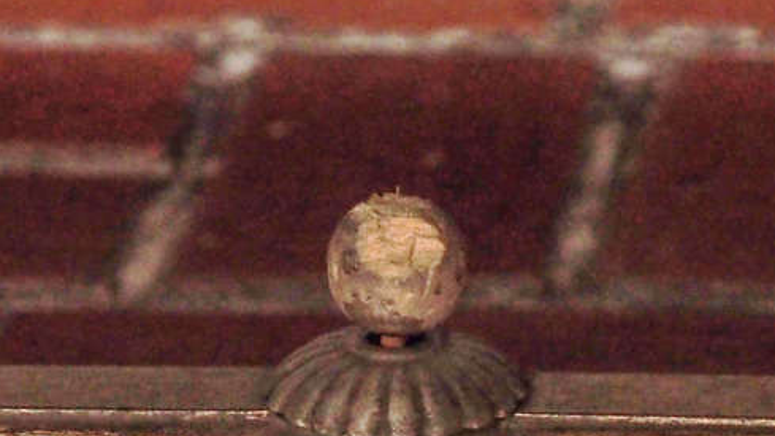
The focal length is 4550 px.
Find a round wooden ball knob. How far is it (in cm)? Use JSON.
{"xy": [398, 265], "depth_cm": 80.7}
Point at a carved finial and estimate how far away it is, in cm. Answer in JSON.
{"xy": [395, 340], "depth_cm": 82.8}
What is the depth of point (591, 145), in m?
1.12
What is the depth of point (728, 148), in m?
1.12
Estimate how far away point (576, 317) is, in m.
1.04
